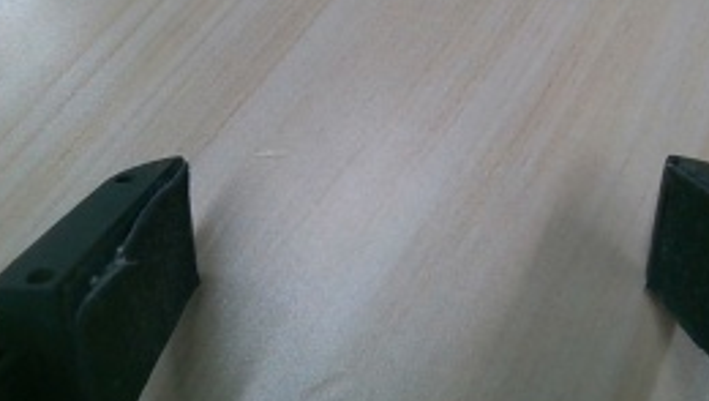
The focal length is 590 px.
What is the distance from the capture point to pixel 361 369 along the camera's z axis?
0.099m

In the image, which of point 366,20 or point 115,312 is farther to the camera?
point 366,20

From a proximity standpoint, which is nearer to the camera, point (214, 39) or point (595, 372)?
point (595, 372)

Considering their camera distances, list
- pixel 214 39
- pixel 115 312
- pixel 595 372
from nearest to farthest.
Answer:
pixel 115 312
pixel 595 372
pixel 214 39

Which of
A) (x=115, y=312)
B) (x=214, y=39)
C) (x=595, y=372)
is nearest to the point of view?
(x=115, y=312)

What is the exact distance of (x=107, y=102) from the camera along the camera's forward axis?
120 mm

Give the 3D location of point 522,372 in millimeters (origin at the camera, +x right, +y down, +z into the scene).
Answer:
(27, 28, 98)

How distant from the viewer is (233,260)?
10.6 cm

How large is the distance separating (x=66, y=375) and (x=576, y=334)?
0.078 meters

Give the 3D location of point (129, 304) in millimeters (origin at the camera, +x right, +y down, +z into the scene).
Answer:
(-26, 12, 71)

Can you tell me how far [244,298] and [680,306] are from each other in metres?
0.069

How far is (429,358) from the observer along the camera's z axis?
0.326 ft

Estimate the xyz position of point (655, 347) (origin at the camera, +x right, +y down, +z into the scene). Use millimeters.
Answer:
(50, 24, 100)

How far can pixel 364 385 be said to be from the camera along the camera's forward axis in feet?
0.320

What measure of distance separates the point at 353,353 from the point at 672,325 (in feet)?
0.179

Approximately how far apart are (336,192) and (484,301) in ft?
0.108

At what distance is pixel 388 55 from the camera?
0.408ft

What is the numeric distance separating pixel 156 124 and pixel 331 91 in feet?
0.117

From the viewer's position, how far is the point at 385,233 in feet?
0.355

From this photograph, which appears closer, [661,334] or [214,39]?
[661,334]

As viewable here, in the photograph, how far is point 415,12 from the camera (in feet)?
0.425

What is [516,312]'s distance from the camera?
0.336 ft

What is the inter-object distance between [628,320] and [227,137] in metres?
0.080
